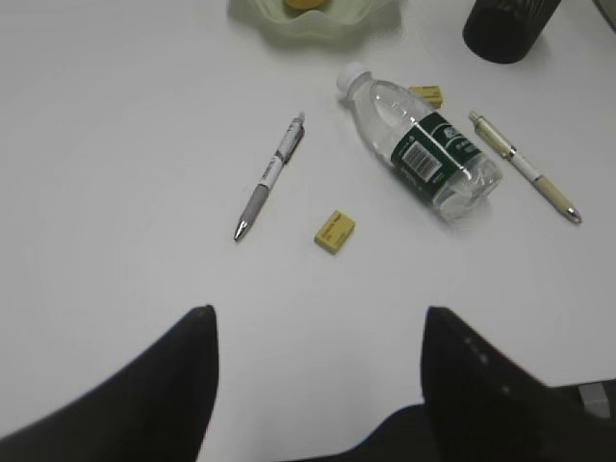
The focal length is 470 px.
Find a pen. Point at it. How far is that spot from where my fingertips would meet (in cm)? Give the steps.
Where the fingertips would meet: at (317, 337), depth ≈ 12.0 cm
Pen: at (486, 130), depth ≈ 46.7 cm
Forward = object depth - fingertip depth = 46.7 - 12.0 = 34.7 cm
Right of the fingertips ≈ 17.3 cm
Down from the fingertips ≈ -11.3 cm
Distance = √(forward² + right² + down²) = √(34.7² + 17.3² + (-11.3)²) = 40.4 cm
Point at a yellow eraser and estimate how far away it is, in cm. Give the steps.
Position in the image: (339, 226)
Edges: (325, 224), (346, 240)
Apparent span = √((346 - 325)² + (240 - 224)²) = 26 px
True span ≈ 2.2 cm
Distance = focal length × true span / apparent span = 470 × 2.2 / 26 = 39.8 cm
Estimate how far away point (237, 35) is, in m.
0.512
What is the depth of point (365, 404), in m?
0.342
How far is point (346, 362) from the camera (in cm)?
35.4
